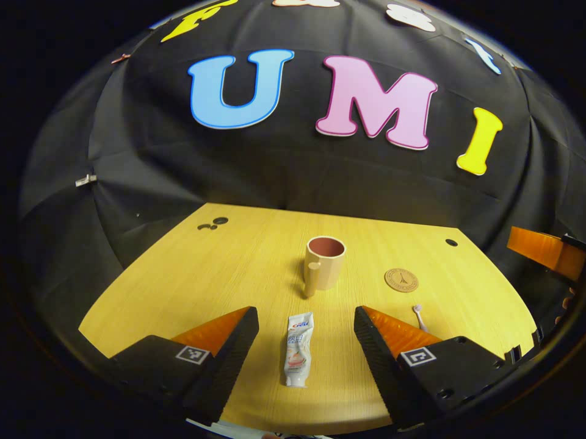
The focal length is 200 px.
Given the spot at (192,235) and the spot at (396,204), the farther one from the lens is the spot at (396,204).
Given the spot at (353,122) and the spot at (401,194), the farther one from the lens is the spot at (401,194).
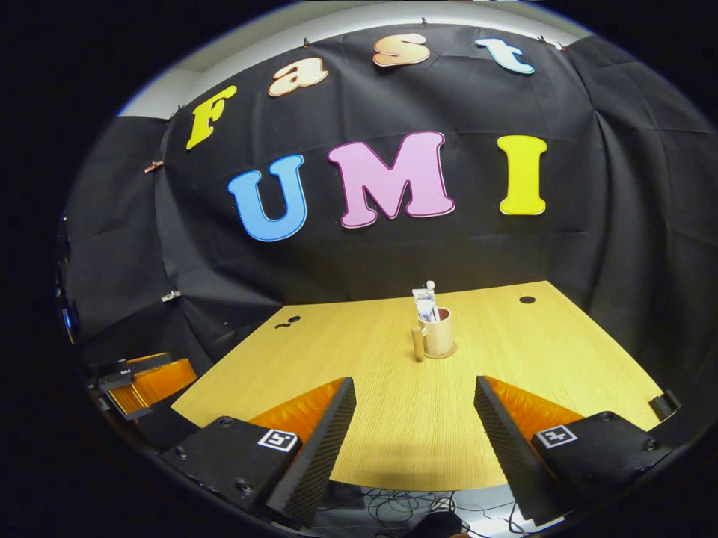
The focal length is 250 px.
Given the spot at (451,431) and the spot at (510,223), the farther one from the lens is the spot at (510,223).
